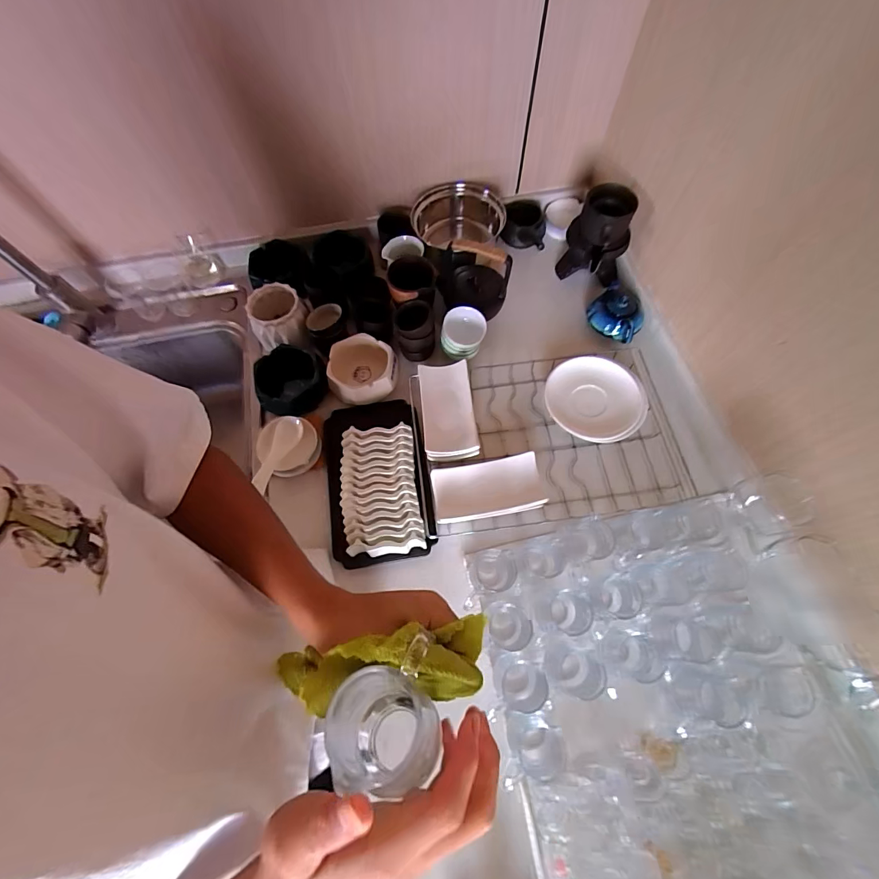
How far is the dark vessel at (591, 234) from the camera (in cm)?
68.4
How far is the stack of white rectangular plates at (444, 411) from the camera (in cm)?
59.6
